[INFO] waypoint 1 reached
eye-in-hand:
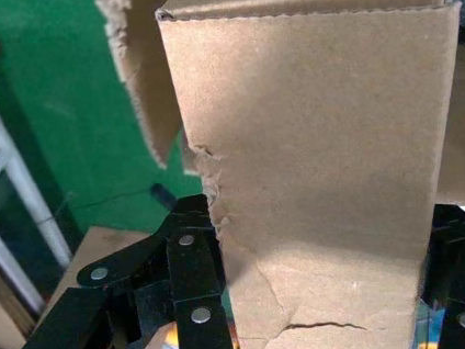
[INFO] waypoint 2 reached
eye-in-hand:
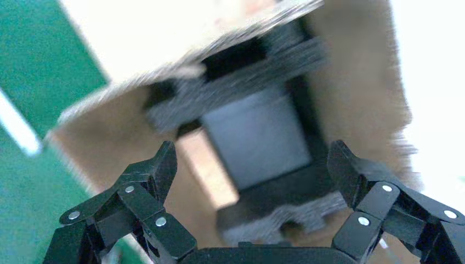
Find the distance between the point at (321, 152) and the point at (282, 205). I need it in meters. ~0.14 metres
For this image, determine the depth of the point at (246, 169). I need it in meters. ~0.51 metres
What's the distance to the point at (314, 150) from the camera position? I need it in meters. ~0.50 metres
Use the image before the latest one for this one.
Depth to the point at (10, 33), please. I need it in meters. ~1.42 metres
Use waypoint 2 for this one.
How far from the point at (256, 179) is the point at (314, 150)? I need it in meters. ~0.14 metres
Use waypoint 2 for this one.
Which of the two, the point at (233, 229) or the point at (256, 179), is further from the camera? The point at (256, 179)
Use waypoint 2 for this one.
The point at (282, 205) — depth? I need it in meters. ~0.43 metres
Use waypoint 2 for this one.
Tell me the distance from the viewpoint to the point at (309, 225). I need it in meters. ~0.44 metres
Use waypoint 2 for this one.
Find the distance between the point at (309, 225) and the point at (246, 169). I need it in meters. ~0.16 metres
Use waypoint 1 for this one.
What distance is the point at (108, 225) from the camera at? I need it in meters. ~2.01 metres
